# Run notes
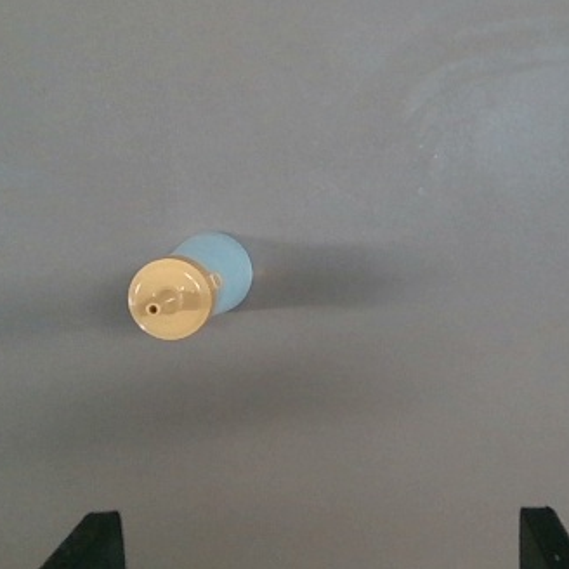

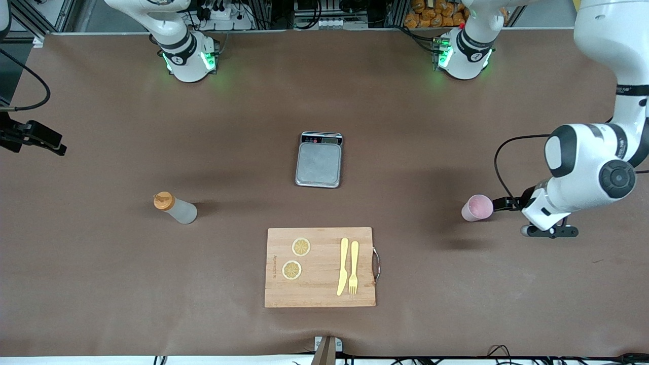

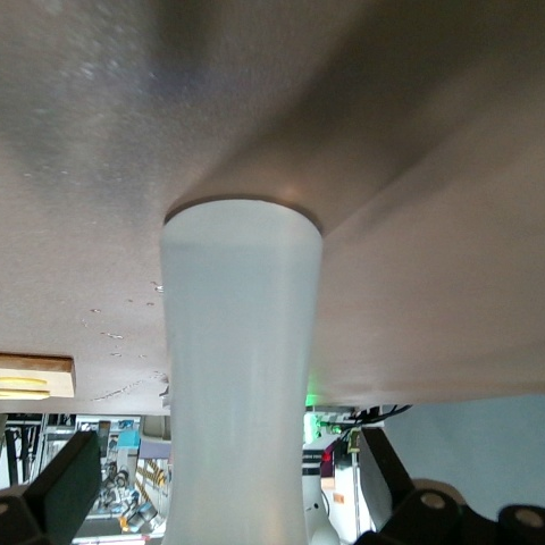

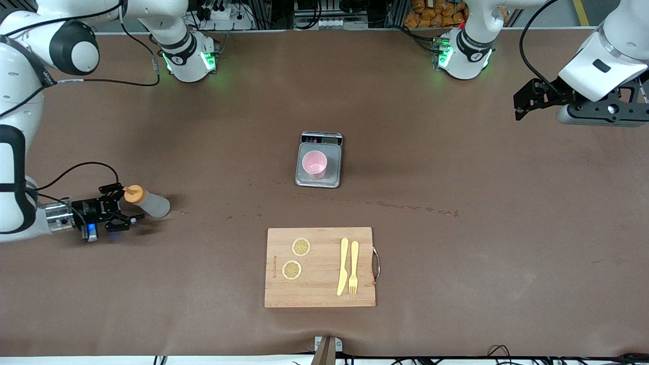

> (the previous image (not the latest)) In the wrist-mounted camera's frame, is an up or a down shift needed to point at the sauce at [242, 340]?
up
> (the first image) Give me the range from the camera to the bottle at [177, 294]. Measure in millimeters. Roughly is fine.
429 mm
